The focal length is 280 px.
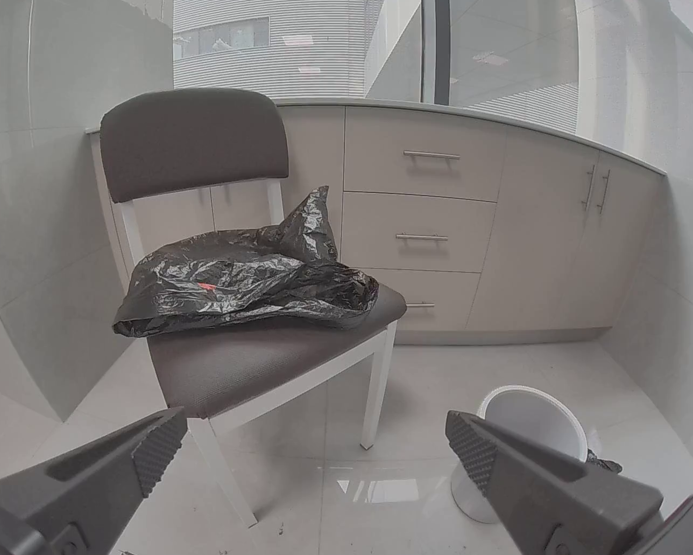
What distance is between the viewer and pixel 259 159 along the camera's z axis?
1.833 ft

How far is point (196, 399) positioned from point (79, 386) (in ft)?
2.604

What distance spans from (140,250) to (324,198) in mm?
401

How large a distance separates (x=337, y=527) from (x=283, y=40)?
1585mm

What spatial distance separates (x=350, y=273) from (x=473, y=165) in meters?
0.565

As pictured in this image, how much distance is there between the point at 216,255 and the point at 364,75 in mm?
1007

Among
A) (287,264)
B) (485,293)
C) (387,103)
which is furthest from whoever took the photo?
(485,293)

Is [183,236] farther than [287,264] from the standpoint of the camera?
Yes

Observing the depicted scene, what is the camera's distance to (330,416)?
0.725 metres

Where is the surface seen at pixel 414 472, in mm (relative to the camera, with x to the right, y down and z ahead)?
(175, 468, 585)

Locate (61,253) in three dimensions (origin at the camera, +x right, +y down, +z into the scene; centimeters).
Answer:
(-79.6, -7.0, 53.4)

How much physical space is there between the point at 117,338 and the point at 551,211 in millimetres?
1539

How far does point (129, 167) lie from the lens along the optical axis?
14.84 inches

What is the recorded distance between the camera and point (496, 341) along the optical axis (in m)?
1.049

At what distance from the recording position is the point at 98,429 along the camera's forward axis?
52.7 centimetres

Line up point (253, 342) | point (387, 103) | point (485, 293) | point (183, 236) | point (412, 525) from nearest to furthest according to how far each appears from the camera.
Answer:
point (253, 342)
point (412, 525)
point (387, 103)
point (183, 236)
point (485, 293)

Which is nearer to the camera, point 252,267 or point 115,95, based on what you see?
point 252,267

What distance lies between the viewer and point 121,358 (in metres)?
0.793

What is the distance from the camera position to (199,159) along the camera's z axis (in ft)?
1.525

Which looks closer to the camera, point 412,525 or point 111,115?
point 111,115

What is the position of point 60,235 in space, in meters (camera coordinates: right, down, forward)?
(-0.793, -0.122, 0.527)

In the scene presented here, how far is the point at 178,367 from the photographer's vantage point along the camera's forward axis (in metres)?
0.260

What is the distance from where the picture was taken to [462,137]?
2.201ft
